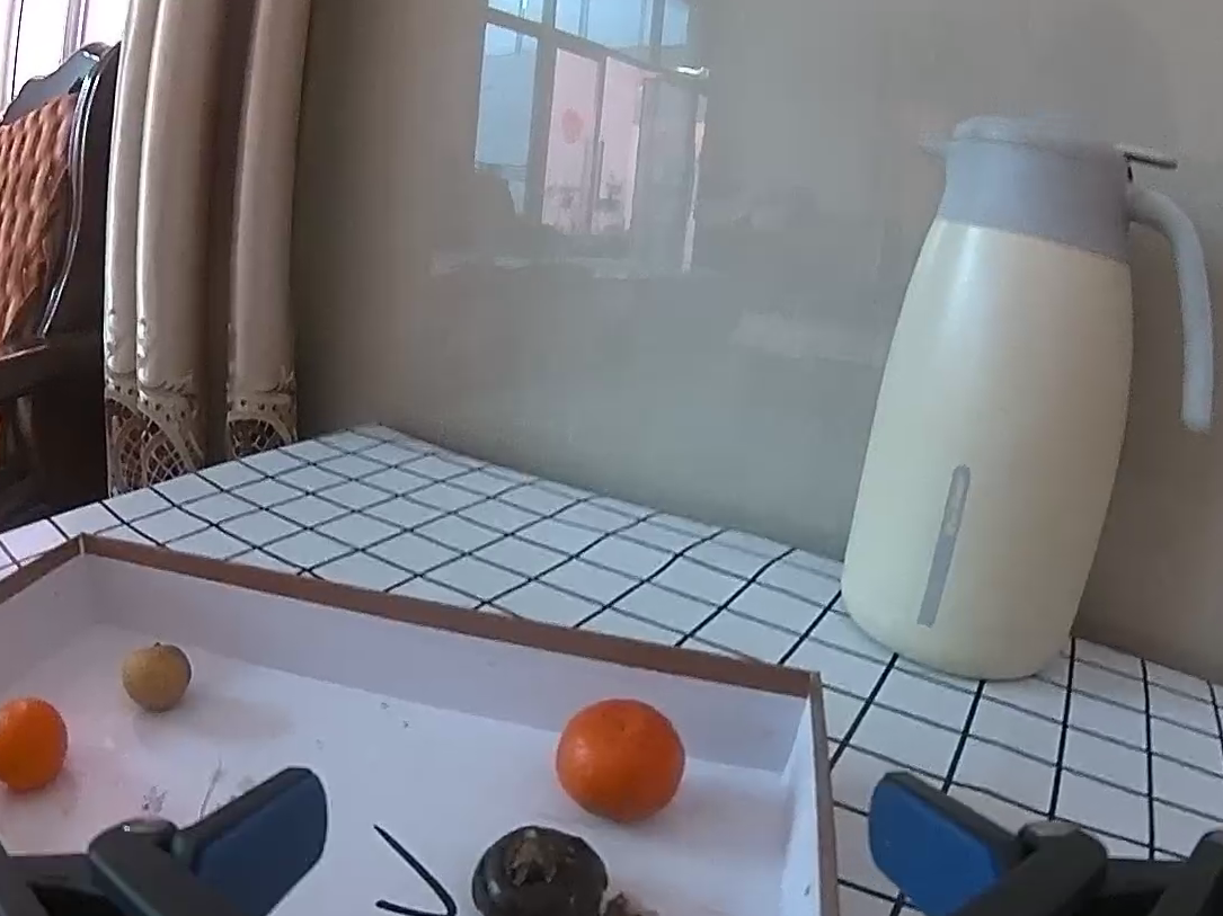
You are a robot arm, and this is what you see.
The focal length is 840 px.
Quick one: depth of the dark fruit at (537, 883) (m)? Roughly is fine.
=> 0.22 metres
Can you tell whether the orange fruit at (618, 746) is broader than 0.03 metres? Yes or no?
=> yes
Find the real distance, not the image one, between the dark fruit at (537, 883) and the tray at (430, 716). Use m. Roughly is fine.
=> 0.12 metres
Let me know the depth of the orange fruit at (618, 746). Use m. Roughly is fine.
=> 0.27 metres
